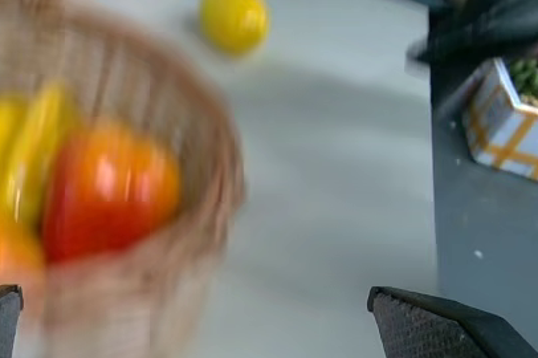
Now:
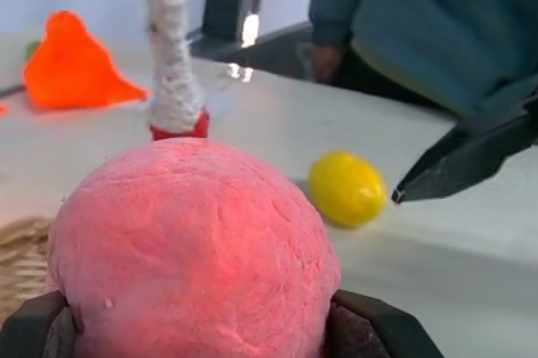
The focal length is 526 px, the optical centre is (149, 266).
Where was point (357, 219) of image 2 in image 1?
[244, 44]
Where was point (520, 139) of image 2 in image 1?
out of view
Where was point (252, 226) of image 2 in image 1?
out of view
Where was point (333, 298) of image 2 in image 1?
on the gripper
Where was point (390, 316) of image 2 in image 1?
on the gripper
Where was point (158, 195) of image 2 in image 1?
out of view
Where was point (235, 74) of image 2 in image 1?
out of view
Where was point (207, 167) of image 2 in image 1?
out of view
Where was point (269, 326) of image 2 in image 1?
out of view
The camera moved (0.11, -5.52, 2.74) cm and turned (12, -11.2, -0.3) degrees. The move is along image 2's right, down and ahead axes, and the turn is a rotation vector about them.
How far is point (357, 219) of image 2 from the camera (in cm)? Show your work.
Match in image 1: (244, 44)
Lens distortion: small
With the camera's turn undone = (244, 44) rotated by (-12, 11.2, 0.3) degrees = (347, 158)
Shift in y = 158 - 219 = -61 px
Pixels from centre = 158 - 266 = -108 px
Depth = (focal length * move down - pixels from centre * move ahead) / shift = (526 * (-5.52) - (-108) * 2.74) / (-61) = (-2903.52 - (-295.92)) / (-61) = -2607.6 / (-61) = 42.7 cm
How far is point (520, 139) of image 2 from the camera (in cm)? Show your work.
Match in image 1: out of view, so can't triangulate
Estimated depth: about 18.7 cm
